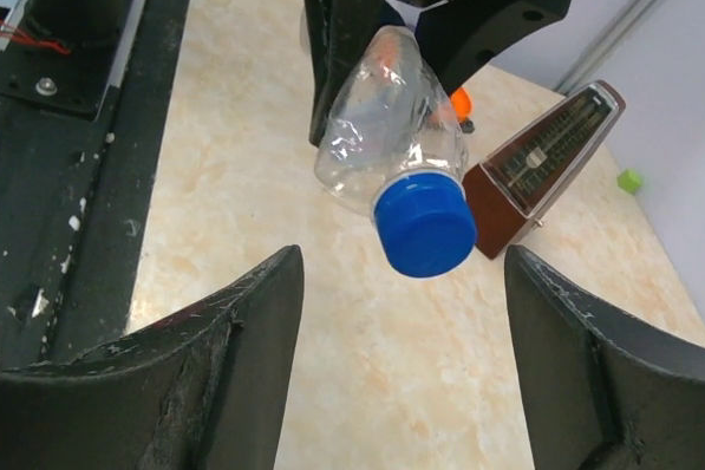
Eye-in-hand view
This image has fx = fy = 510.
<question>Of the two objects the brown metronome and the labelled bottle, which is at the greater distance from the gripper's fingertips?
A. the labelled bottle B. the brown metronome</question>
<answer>B</answer>
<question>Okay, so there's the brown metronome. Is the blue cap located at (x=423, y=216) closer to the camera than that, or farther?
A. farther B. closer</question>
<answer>B</answer>
